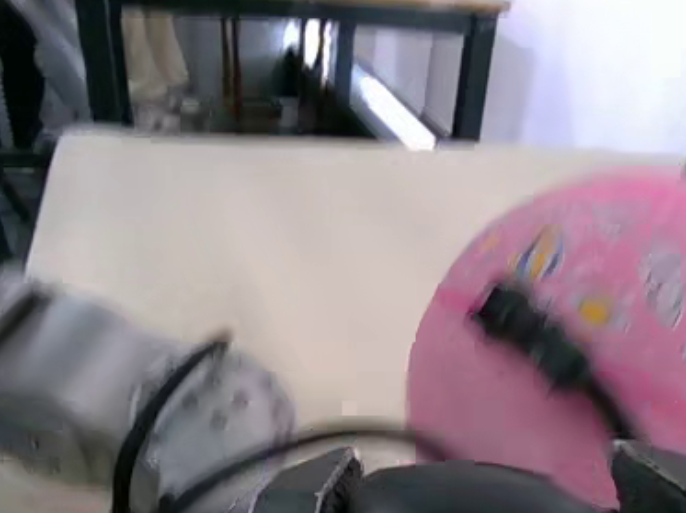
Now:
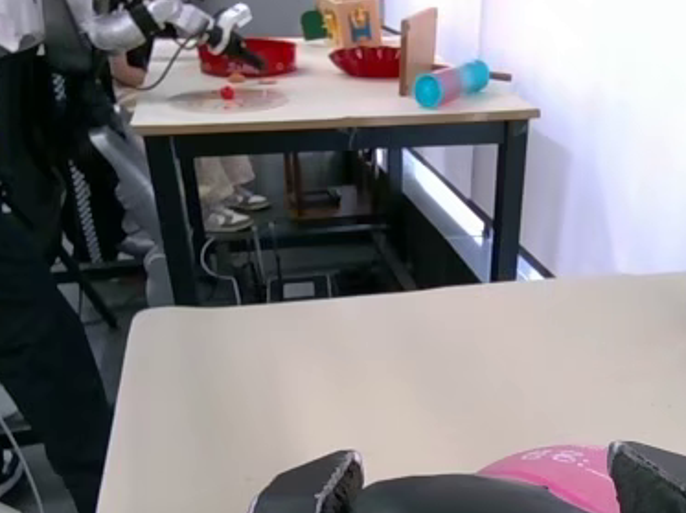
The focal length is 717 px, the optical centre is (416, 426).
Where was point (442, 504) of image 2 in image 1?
on the gripper
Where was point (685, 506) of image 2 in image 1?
on the gripper
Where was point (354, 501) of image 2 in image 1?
on the gripper
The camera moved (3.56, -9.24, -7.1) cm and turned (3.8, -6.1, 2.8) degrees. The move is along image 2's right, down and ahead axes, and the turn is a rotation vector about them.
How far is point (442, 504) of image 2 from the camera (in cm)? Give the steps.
In image 1: it moves with the camera, so can't triangulate
Depth by eye ≈ 8.0 cm
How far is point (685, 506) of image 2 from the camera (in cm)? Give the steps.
In image 1: it moves with the camera, so can't triangulate
Depth by eye ≈ 7.3 cm
